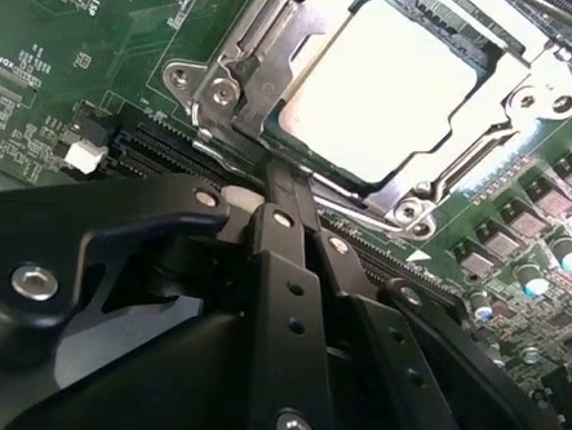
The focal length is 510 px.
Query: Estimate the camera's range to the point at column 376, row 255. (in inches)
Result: 7.2in
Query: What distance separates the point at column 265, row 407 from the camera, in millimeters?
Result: 64mm
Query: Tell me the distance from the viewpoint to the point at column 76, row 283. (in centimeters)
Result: 7.2cm
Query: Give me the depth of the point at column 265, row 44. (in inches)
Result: 5.3in
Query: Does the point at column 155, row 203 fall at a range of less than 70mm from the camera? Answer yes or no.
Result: No
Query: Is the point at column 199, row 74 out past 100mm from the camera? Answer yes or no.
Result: Yes
